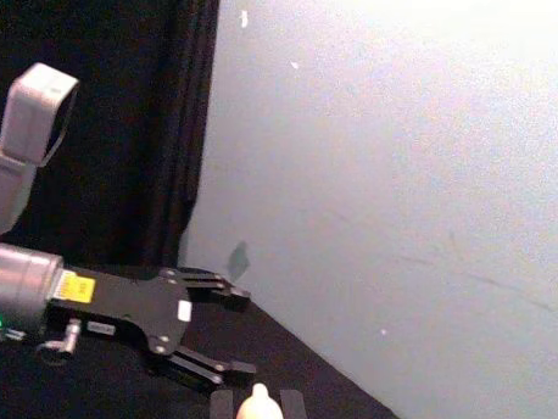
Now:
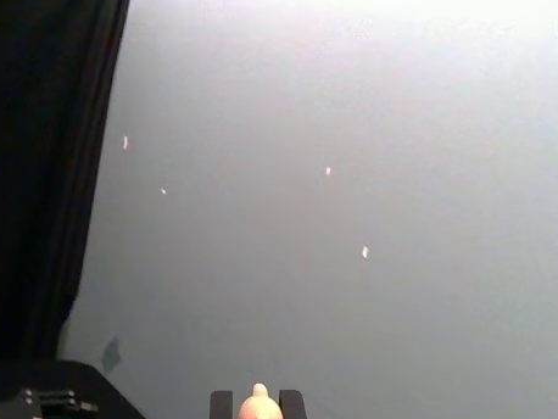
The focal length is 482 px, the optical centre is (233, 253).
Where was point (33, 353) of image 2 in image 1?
[155, 262]
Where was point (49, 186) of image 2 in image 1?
[163, 82]
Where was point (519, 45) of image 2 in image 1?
out of view
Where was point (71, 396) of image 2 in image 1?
[218, 280]
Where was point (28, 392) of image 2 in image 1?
[170, 273]
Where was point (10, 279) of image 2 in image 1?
[128, 185]
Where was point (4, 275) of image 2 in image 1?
[122, 181]
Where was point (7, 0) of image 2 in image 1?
out of view
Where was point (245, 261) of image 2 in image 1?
[412, 130]
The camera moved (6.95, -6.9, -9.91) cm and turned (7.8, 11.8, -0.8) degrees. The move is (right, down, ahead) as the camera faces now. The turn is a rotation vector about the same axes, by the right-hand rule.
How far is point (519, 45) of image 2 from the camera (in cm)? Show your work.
Same point in image 1: out of view, so can't triangulate
Depth by eye ≈ 43.2 cm
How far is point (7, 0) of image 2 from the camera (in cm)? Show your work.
Same point in image 1: out of view, so can't triangulate
Depth by eye ≈ 91.1 cm
